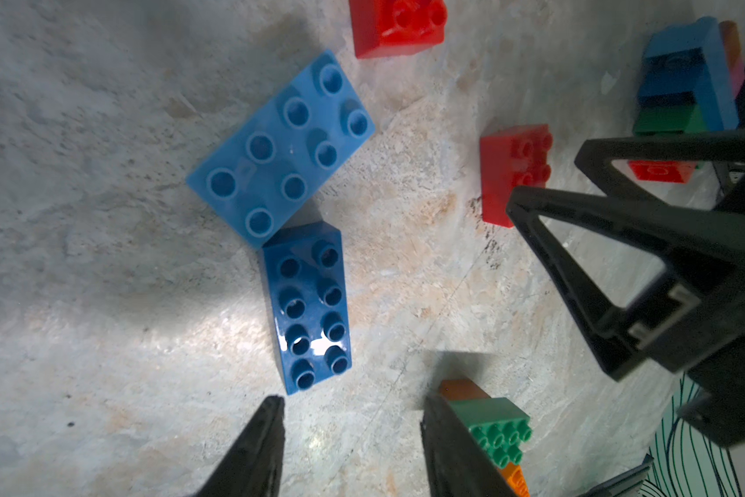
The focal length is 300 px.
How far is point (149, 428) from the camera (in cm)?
12.2
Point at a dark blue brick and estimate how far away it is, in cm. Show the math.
Position in the image: (308, 306)
Edges: (273, 313), (346, 301)
Apparent size = √((346 − 273)² + (313 − 301)²) = 74 px
True size ≈ 3.0 cm
Distance from the camera = focal length × true size / apparent size = 300 × 3.0 / 74 = 12.2 cm
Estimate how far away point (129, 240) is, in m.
0.103
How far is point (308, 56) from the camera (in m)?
0.116
